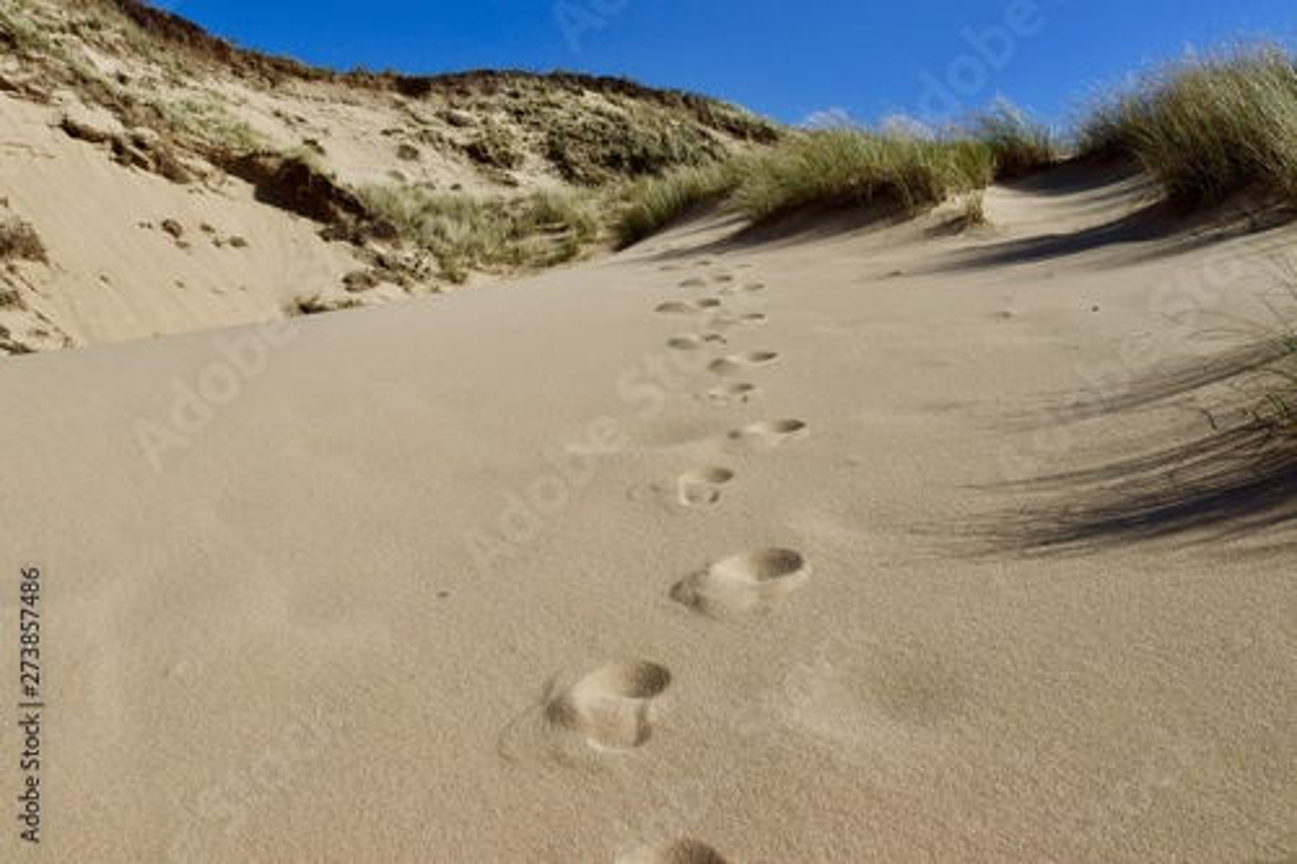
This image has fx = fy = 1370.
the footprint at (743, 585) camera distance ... 11.3 feet.
